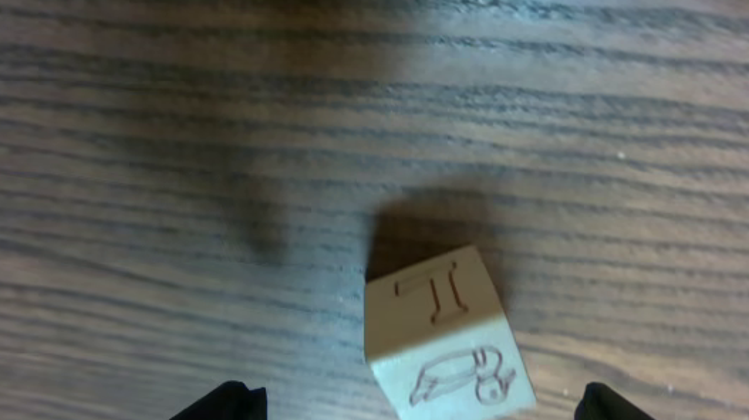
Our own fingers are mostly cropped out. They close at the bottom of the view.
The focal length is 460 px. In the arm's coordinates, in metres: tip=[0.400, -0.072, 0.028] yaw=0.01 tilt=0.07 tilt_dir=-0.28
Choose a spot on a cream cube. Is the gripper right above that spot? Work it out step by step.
Cream cube: pixel (441, 352)
Going straight down, the gripper lands at: (397, 385)
Error right in the image ≈ 0.009 m
Error up in the image ≈ 0.009 m
Image right, in the arm's axes = (cos(yaw), sin(yaw)) = (cos(0.01), sin(0.01)) = (1.000, 0.010)
Image up, in the arm's axes = (-sin(yaw), cos(yaw)) = (-0.010, 1.000)
Move = error right × image right + error up × image up = 0.009 × (1.000, 0.010) + 0.009 × (-0.010, 1.000) = (0.009, 0.009) m
Goal = tip + move = (0.400, -0.072) + (0.009, 0.009) = (0.409, -0.063) m
Length of the move = √(0.009² + 0.009²) = 0.013 m
Lined up (within 0.02 m)? 0.013 < 0.02, so yes
